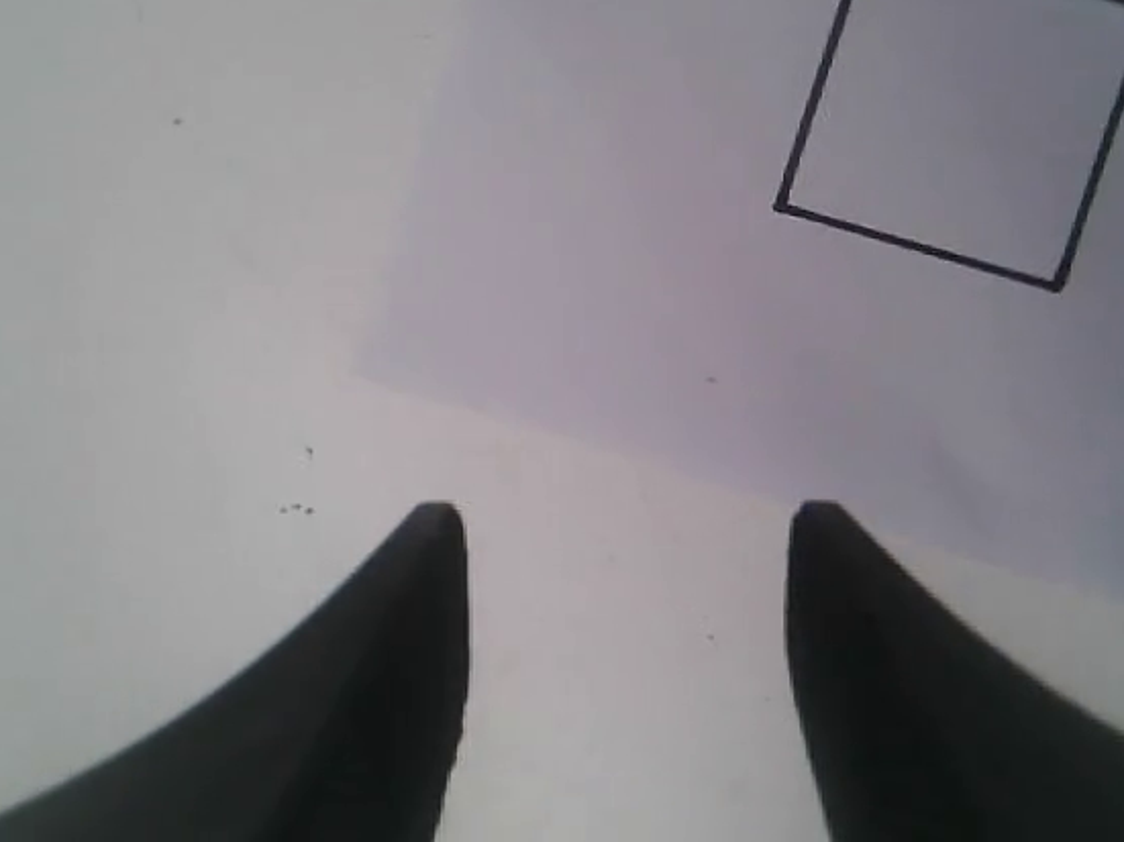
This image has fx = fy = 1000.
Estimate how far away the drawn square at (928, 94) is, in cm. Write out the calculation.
True size ≈ 8.1 cm
Edges: (821, 61), (1109, 151)
Size in the image = √((1109 - 821)² + (151 - 61)²) = 302 px
Depth = focal length × true size / size in the image = 1000 × 8.1 / 302 = 26.8 cm
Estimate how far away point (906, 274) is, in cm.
27.3
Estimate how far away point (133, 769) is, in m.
0.07
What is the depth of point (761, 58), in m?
0.27
